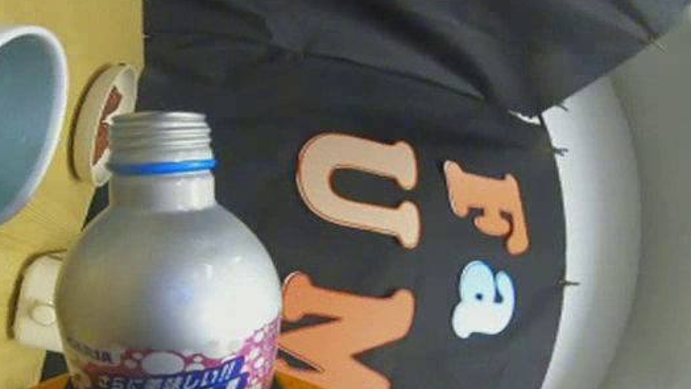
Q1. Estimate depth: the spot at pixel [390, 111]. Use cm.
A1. I'd estimate 98.4cm.

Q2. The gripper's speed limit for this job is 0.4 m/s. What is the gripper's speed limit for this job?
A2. The gripper's speed limit is 0.4 m/s.

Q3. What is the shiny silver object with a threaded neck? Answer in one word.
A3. Bottle

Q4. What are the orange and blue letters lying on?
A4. The letters are on a black sheet of material.

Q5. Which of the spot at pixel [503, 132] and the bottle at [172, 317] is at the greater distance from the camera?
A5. Looks like the spot at pixel [503, 132].

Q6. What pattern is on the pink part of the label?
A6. The pink part has a pattern of white, bubble-like circles.

